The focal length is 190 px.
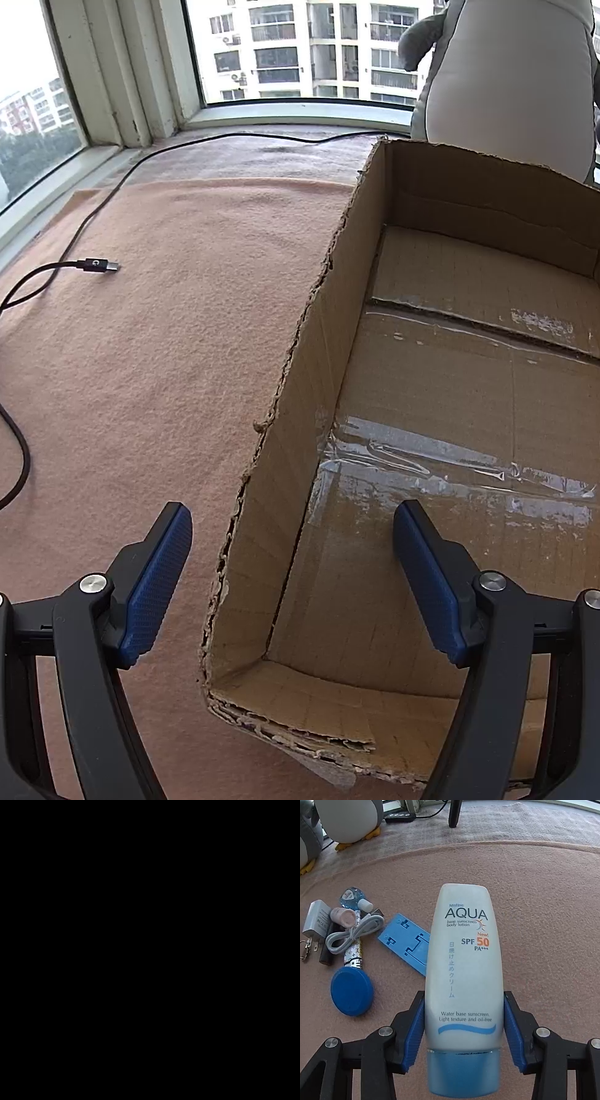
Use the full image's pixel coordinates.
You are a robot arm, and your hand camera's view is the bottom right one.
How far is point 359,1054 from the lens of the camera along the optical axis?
0.219ft

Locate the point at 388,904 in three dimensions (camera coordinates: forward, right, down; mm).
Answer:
(219, -76, -56)

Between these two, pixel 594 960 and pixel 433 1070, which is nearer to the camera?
pixel 433 1070

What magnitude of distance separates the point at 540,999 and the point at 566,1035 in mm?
45

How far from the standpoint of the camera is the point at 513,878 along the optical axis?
8.28 inches

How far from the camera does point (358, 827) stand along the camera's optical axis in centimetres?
26.2

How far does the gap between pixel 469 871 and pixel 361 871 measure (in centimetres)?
16.9

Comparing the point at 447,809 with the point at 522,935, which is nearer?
the point at 522,935

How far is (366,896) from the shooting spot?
230mm

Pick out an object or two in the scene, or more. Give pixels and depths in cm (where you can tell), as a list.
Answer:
- round blue lid [352, 993]: 16.3 cm
- white charger [316, 923]: 19.0 cm
- coiled white cable [353, 935]
- blue phone stand [406, 943]: 18.8 cm
- white sunscreen tube [463, 967]: 10.7 cm

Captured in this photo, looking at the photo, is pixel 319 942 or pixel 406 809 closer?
pixel 319 942

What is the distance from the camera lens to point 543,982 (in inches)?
6.30

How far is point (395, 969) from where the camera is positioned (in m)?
0.185

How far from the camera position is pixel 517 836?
0.811 ft

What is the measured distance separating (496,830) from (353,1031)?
0.340 meters

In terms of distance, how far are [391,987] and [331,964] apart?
0.091 metres

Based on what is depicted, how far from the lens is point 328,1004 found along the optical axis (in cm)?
18.0

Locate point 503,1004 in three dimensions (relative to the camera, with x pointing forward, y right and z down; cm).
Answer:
(10.6, 3.2, 3.3)
